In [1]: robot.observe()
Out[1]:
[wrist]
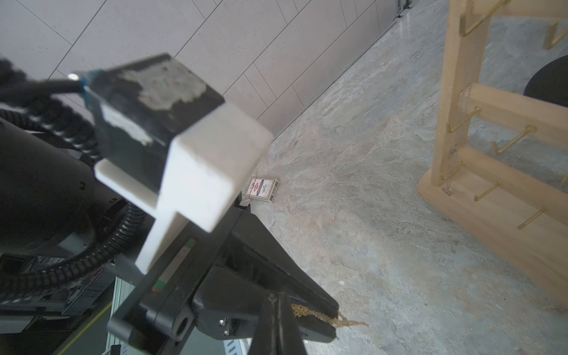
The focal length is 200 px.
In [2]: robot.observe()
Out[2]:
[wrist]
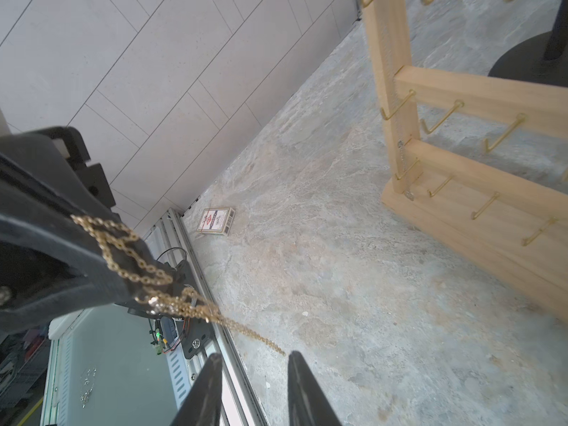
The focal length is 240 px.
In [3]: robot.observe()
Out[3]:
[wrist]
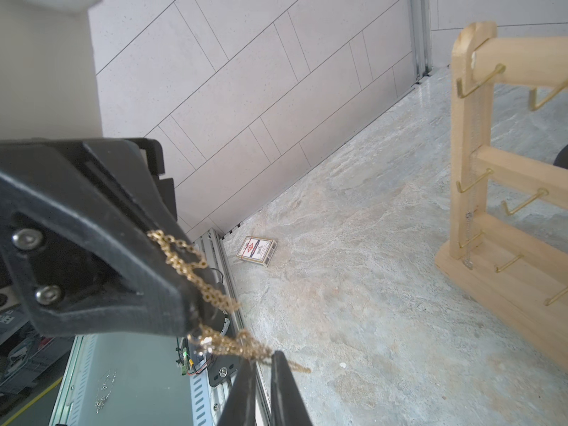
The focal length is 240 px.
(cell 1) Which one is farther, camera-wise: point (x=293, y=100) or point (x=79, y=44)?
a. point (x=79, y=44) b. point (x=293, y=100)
b.
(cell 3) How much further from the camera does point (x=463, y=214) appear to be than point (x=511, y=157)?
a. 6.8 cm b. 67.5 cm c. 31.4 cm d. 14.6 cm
a.
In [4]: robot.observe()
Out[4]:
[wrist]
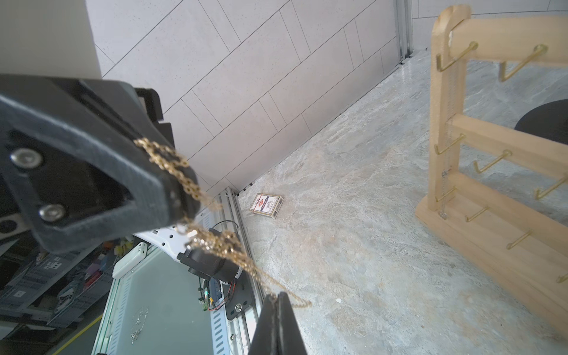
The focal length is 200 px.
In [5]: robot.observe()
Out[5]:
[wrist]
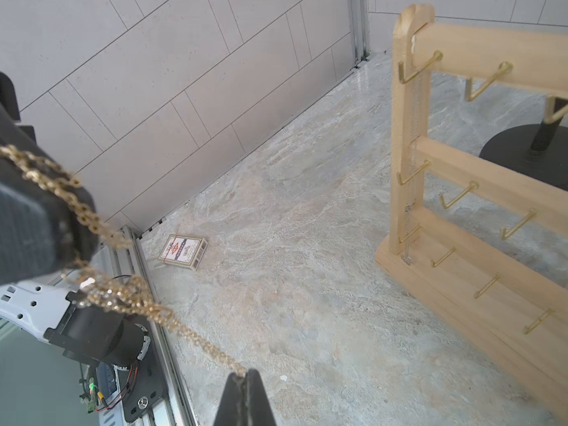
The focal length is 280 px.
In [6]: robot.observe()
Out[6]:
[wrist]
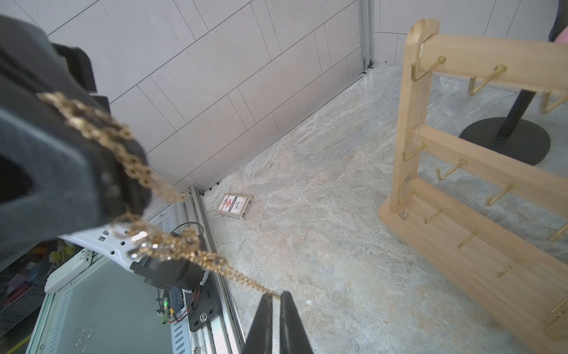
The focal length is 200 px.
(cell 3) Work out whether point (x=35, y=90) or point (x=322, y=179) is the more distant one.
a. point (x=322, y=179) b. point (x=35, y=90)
a.
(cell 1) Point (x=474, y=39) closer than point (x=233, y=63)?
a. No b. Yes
b.
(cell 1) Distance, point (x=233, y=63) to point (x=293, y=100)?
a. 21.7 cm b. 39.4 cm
a.
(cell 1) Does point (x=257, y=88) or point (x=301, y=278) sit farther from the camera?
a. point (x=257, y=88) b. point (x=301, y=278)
a.
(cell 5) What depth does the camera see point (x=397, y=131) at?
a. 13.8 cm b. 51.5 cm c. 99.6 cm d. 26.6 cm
d.
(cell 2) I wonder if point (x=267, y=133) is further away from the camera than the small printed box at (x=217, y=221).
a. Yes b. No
a.
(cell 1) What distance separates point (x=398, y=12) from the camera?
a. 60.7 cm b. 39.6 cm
a.
